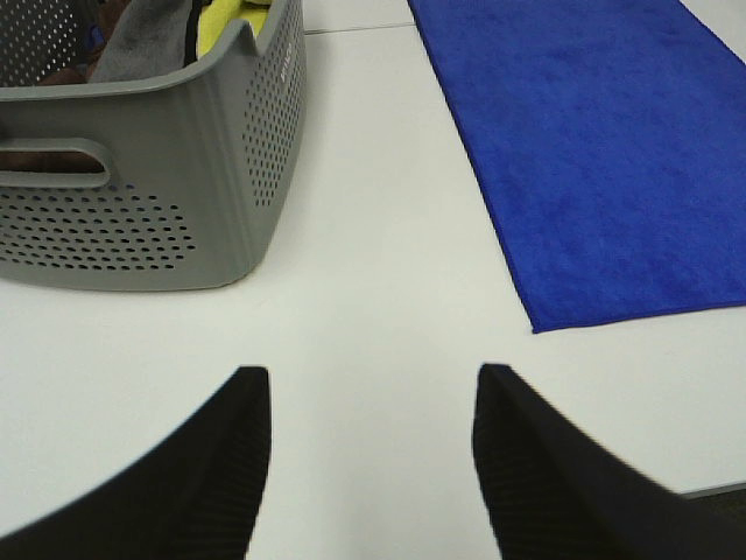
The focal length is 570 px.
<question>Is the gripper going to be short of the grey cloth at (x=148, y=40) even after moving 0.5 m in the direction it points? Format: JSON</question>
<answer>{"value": false}</answer>
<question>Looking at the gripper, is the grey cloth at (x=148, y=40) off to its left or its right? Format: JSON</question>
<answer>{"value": "left"}</answer>
